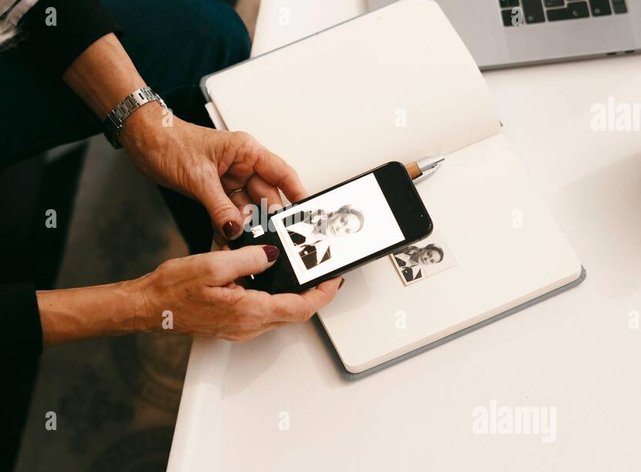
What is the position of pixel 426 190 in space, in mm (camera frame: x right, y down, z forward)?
(93, -40, 695)

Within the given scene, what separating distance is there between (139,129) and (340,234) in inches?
10.5

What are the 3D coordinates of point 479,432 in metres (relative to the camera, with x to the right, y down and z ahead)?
(0.13, 0.16, 0.64)

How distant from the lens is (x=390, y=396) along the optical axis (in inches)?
25.5

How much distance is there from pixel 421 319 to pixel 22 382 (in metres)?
0.82

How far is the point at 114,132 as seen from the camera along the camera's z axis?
2.70 feet

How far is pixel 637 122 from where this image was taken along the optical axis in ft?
2.45

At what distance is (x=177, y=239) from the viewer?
1.35 meters

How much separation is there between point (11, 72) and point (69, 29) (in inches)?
3.7

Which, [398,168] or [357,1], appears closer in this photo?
[398,168]

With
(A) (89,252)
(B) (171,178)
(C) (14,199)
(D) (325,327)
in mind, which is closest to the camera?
(D) (325,327)

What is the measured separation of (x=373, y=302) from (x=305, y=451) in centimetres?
13

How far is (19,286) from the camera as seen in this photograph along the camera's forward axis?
0.70 m

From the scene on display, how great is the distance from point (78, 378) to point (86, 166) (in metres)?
0.39

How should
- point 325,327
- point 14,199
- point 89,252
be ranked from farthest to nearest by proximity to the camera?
1. point 89,252
2. point 14,199
3. point 325,327

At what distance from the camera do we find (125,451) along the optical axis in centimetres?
121

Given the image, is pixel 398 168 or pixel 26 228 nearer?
pixel 398 168

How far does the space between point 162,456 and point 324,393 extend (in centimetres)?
66

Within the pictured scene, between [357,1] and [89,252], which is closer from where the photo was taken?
[357,1]

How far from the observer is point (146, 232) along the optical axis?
4.47ft

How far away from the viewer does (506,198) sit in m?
0.69

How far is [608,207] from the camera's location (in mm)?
712

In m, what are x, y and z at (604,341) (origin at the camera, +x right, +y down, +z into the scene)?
(0.24, 0.09, 0.67)
